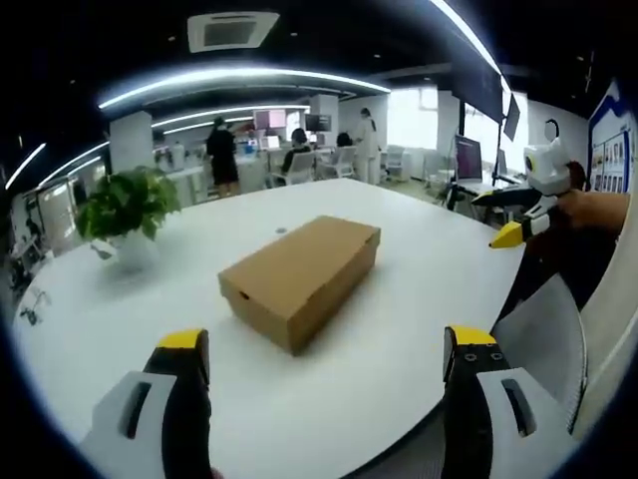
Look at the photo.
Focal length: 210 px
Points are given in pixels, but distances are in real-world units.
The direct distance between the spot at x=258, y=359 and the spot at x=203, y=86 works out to 544.2 centimeters.
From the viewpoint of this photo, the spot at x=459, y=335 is 8.4 centimeters away.
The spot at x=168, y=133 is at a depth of 411.8 centimeters.
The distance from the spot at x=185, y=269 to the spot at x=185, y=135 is 619.1 centimeters.
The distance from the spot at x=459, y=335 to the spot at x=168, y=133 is 673.9 centimeters.
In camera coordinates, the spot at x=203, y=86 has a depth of 325.9 centimeters.
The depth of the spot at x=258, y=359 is 26.2 centimeters.
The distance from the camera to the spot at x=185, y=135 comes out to 447.2 centimeters.
